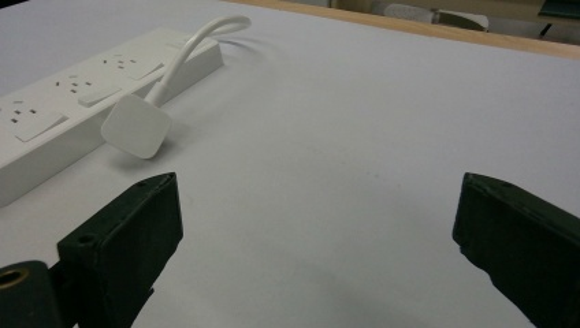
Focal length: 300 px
> How much farther than the spot at pixel column 394, row 105 is the spot at pixel column 432, row 40 from the camera?
87 millimeters
> How much farther than the spot at pixel column 168, row 217 is the spot at pixel column 409, row 237 from the camera?
74 millimeters
> How much farther than the spot at pixel column 419, row 212 is the spot at pixel column 528, row 88 from the camera?
87 millimeters
> Let me check the distance from the spot at pixel column 528, row 88 to the spot at pixel column 419, row 212.
186 millimeters
> How far is the spot at pixel column 394, row 105 located from the spot at pixel column 197, row 63?
181 millimeters
